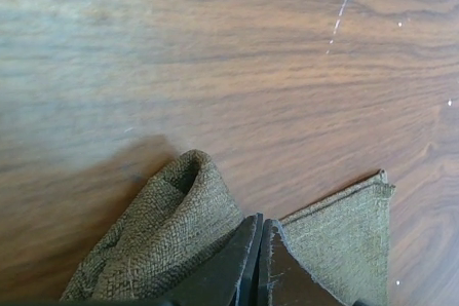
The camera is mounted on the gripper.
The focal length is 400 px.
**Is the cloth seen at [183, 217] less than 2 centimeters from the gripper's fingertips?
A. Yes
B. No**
B

